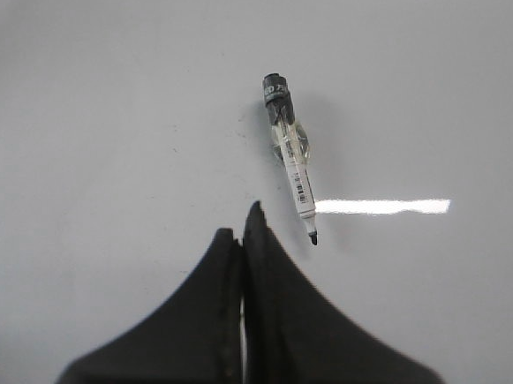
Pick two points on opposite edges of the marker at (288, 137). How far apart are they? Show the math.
Physical span: about 12.9 cm
Endpoints: (276, 73), (308, 235)
Span in the image = sqrt((308 - 276)^2 + (235 - 73)^2) = 165 px
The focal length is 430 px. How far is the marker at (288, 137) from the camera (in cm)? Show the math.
Distance from the camera = focal length * physical span / span in the image = 430 * 12.9 / 165 = 33.6 cm
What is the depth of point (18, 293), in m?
0.353
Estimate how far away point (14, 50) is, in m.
0.386
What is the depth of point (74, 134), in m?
0.373
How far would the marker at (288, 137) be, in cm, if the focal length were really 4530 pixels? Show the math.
Distance from the camera = focal length * physical span / span in the image = 4530 * 12.9 / 165 = 354.2 cm
